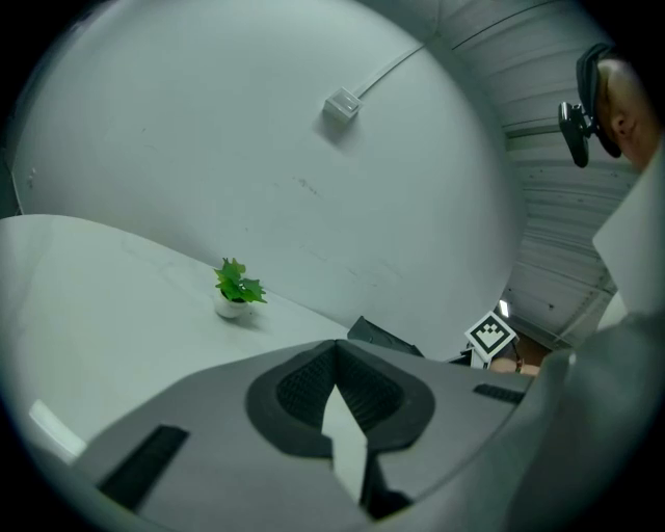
Please tell me the depth of the spot at 259,244 as seen from the camera.
Answer:
Somewhere near 40.4 centimetres.
Is it the spot at 356,263 or the spot at 289,218 that's closer to the camera?
Answer:
The spot at 289,218 is nearer.
What's the camera depth reading for the spot at 414,132?
Answer:
That's 43.9 centimetres.
closer one? the spot at 191,292 / the spot at 269,165
Answer:
Closer: the spot at 191,292
Depth estimate for the spot at 352,208, please.
Answer:
Estimated at 45.5 centimetres.
Measure the straight-line distance from the spot at 269,165 to the spot at 352,208.
Answer:
26.3 centimetres or so.
